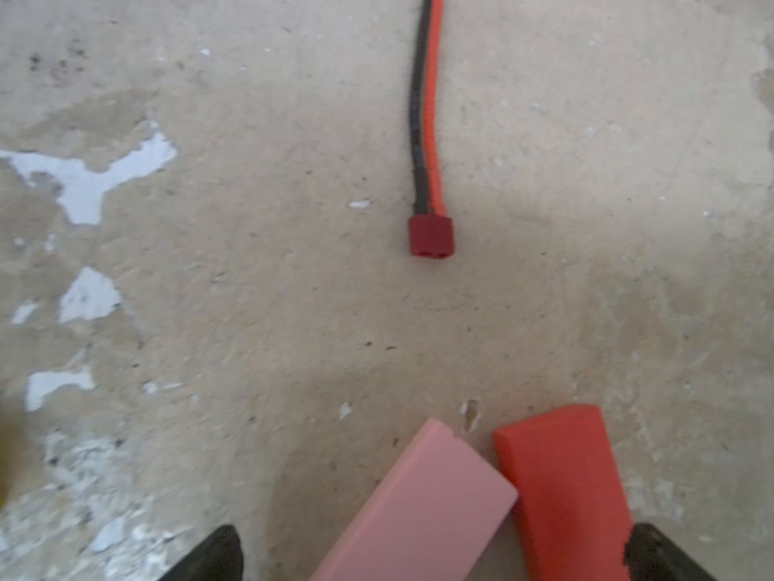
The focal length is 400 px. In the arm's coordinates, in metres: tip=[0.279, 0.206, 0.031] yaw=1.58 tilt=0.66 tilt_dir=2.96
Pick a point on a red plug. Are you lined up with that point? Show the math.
Red plug: at (431, 237)
Spot straight below the gripper: (424, 540)
Error right in the image ≈ 0.003 m
Error up in the image ≈ 0.078 m
Image right, in the arm's axes = (cos(yaw), sin(yaw)) = (cos(1.58), sin(1.58)) = (-0.009, 1.000)
Image up, in the arm's axes = (-sin(yaw), cos(yaw)) = (-1.000, -0.009)
Move = error right × image right + error up × image up = 0.003 × (-0.009, 1.000) + 0.078 × (-1.000, -0.009) = (-0.078, 0.002) m
New position = tip + move = (0.279, 0.206) + (-0.078, 0.002) = (0.201, 0.208) m
Distance to move = √((-0.078)² + 0.002²) = 0.078 m
Lined up (within 0.02 m)? 0.078 ≥ 0.02, so no
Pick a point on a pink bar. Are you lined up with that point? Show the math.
Pink bar: at (401, 554)
Spot straight below the gripper: (424, 540)
Error right in the image ≈ -0.005 m
Error up in the image ≈ -0.003 m
Image right, in the arm's axes = (cos(yaw), sin(yaw)) = (cos(1.58), sin(1.58)) = (-0.009, 1.000)
Image up, in the arm's axes = (-sin(yaw), cos(yaw)) = (-1.000, -0.009)
Move = error right × image right + error up × image up = -0.005 × (-0.009, 1.000) + (-0.003) × (-1.000, -0.009) = (0.003, -0.005) m
New position = tip + move = (0.279, 0.206) + (0.003, -0.005) = (0.282, 0.201) m
Distance to move = √(0.003² + (-0.005)²) = 0.006 m
Lined up (within 0.02 m)? 0.006 < 0.02, so yes
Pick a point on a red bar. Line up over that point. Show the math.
Red bar: at (567, 535)
Spot straight below the gripper: (424, 540)
Error right in the image ≈ 0.039 m
Error up in the image ≈ -0.001 m
Image right, in the arm's axes = (cos(yaw), sin(yaw)) = (cos(1.58), sin(1.58)) = (-0.009, 1.000)
Image up, in the arm's axes = (-sin(yaw), cos(yaw)) = (-1.000, -0.009)
Move = error right × image right + error up × image up = 0.039 × (-0.009, 1.000) + (-0.001) × (-1.000, -0.009) = (0.001, 0.039) m
New position = tip + move = (0.279, 0.206) + (0.001, 0.039) = (0.280, 0.245) m
Distance to move = √(0.001² + 0.039²) = 0.039 m
Lined up to begin with (within 0.02 m)? 0.039 ≥ 0.02, so no
